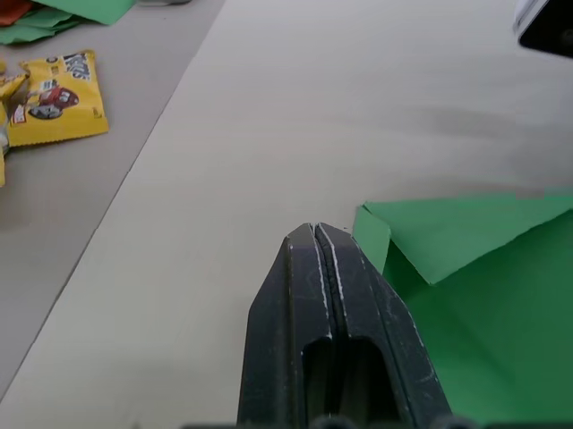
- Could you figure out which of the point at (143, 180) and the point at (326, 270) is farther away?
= point at (143, 180)
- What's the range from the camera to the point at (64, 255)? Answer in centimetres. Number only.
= 17.8
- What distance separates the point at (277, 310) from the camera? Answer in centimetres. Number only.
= 6.3
